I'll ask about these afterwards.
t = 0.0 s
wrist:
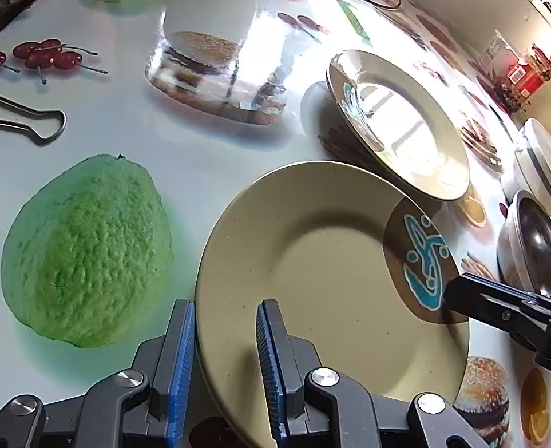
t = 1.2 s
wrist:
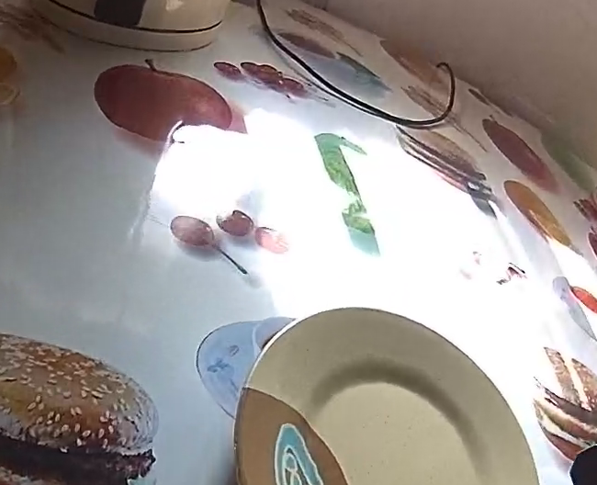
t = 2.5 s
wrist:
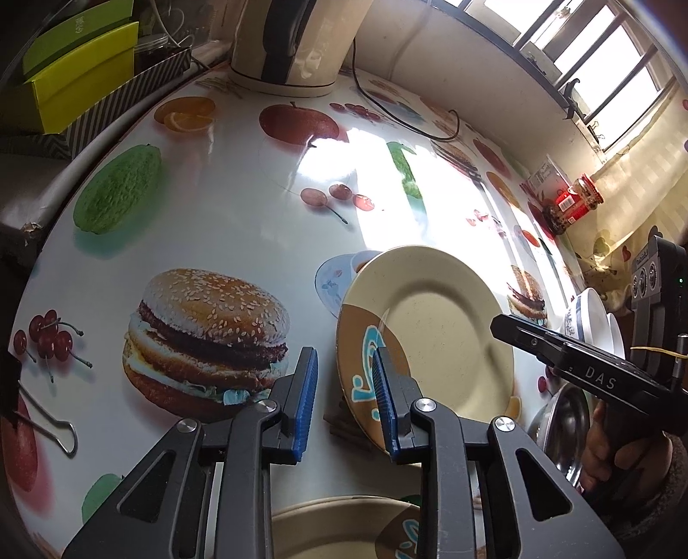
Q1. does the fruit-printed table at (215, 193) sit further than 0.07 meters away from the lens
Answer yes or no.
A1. Yes

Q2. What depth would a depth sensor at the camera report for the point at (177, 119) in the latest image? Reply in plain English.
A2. 0.177 meters, roughly.

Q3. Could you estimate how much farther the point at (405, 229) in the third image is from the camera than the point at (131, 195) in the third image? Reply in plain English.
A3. 0.075 meters more distance.

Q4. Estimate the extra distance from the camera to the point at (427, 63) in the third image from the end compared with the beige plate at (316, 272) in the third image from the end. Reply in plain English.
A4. by 0.244 meters

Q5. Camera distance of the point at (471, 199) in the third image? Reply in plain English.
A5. Maybe 0.283 meters.

